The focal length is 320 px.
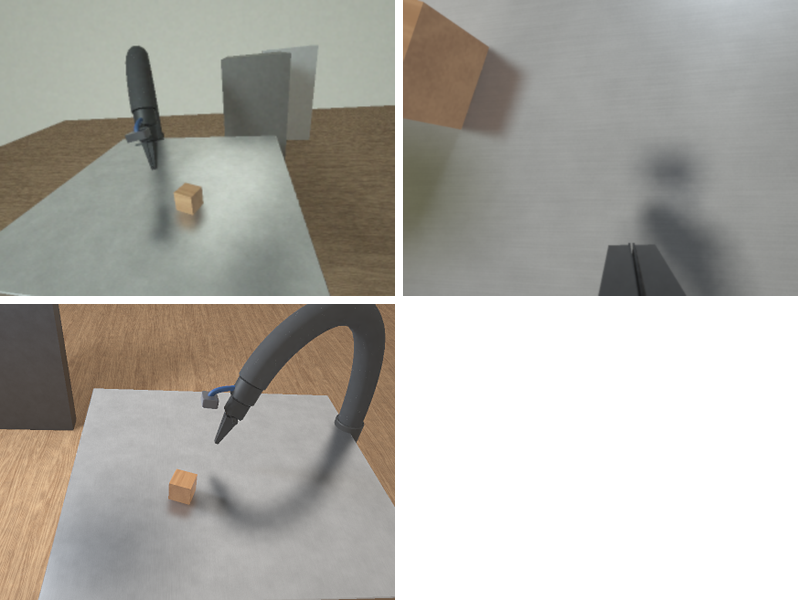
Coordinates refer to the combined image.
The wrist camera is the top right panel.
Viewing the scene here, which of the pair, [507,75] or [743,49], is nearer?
[743,49]

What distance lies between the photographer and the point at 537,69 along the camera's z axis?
0.190m

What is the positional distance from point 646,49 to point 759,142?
7.7 centimetres

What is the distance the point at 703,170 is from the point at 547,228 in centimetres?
9.2

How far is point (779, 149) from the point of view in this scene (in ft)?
0.521

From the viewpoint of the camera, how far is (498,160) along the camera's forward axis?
191mm

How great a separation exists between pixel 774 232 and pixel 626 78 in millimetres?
110

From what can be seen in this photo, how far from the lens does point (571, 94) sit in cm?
18.4

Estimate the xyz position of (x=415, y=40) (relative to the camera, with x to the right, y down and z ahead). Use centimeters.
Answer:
(-8.6, -5.0, 14.7)

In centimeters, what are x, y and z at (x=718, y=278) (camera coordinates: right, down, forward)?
(6.0, 6.6, 16.1)

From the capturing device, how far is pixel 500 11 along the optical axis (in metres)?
0.197

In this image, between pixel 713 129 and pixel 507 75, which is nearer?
pixel 713 129

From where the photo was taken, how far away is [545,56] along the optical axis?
0.189 m

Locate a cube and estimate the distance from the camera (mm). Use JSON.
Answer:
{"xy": [438, 66], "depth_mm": 164}

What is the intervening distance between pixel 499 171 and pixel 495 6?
10.3cm

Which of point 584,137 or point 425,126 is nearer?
point 584,137

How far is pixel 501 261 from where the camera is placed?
18.6 cm

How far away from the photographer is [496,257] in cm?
18.7
